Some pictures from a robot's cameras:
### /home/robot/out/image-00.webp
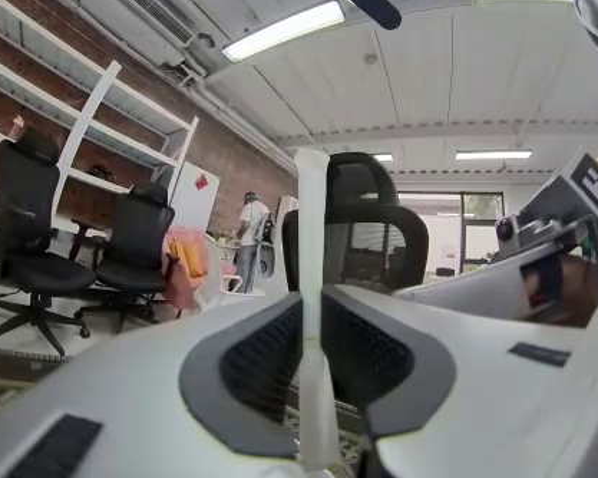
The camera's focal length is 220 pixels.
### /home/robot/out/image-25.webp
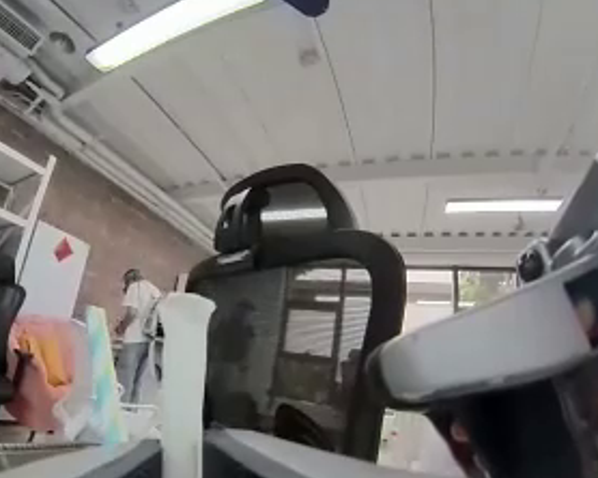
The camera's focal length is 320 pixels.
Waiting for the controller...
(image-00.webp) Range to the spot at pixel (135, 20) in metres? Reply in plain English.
Depth: 1.00 m.

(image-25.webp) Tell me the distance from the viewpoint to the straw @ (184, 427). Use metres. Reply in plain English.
Around 0.09 m.

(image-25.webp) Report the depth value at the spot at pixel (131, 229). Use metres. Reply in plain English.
Depth: 3.30 m.

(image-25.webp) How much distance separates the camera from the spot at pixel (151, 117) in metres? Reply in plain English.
Depth: 2.65 m.

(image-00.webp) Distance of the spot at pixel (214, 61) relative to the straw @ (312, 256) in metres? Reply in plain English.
2.80 m

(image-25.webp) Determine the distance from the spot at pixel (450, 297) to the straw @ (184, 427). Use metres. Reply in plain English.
The distance is about 4.65 m.

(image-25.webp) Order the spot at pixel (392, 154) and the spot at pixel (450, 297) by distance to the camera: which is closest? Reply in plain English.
The closer one is the spot at pixel (392, 154).

